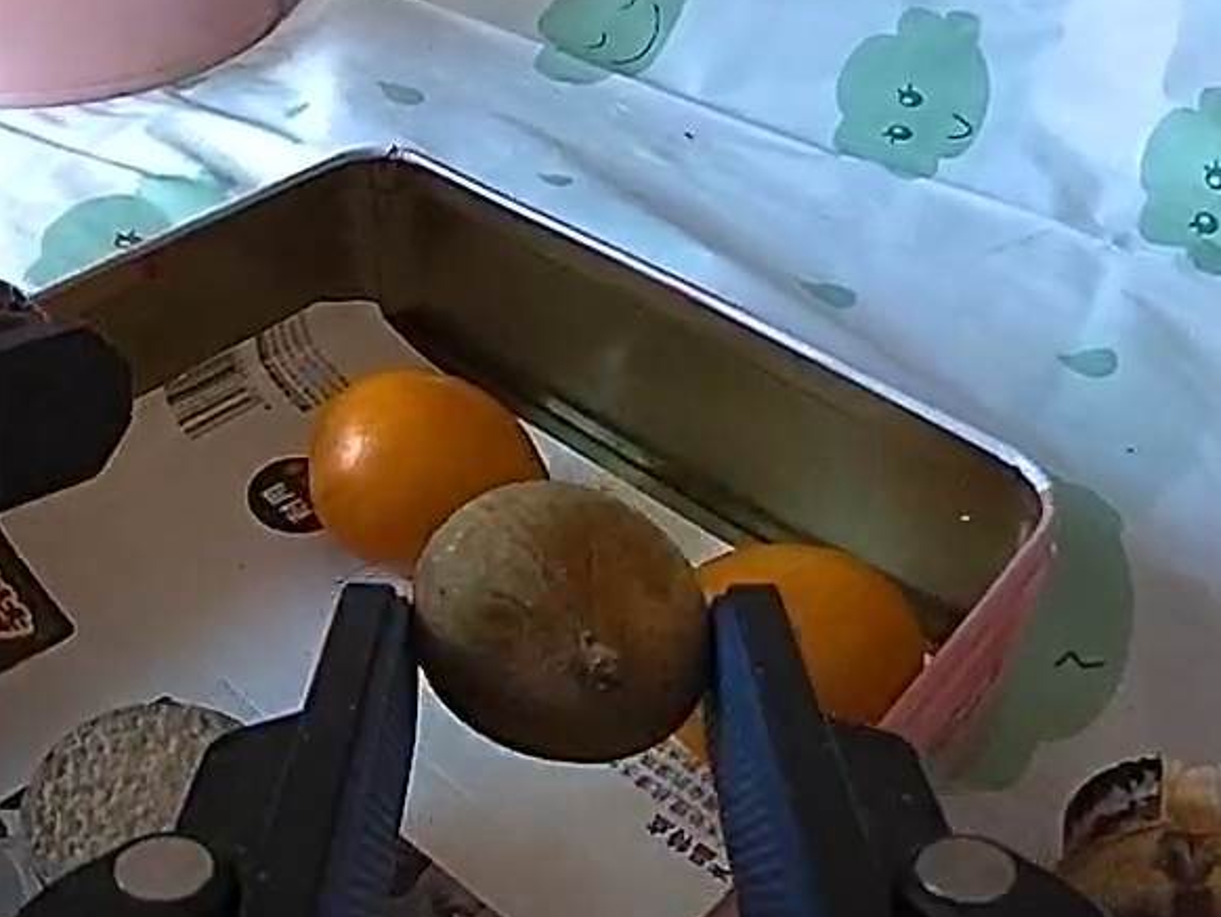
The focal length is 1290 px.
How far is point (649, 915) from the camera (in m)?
0.16
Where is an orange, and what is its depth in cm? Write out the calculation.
Location: (410, 452)
Edges: (320, 518), (489, 398)
Apparent size = √((489 − 320)² + (518 − 398)²) = 207 px
Physical size ≈ 3.4 cm
Depth = focal length × physical size / apparent size = 1290 × 3.4 / 207 = 21.2 cm
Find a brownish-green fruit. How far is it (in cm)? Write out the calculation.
Location: (561, 622)
Edges: (418, 620), (705, 620)
Apparent size = 705 − 418 = 287 px
Physical size ≈ 2.6 cm
Depth = focal length × physical size / apparent size = 1290 × 2.6 / 287 = 11.7 cm
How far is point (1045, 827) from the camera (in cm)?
17.7
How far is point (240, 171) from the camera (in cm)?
32.3
